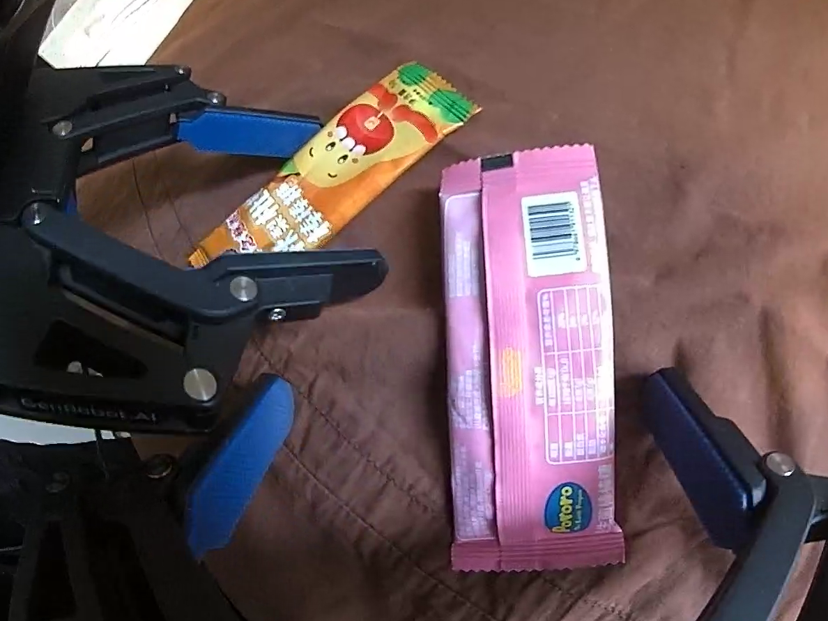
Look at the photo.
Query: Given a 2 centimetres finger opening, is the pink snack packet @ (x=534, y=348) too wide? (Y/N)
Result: Y
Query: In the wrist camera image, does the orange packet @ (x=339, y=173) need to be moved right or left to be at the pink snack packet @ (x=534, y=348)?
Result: right
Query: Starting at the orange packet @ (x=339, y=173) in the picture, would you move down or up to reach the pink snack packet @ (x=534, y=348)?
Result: down
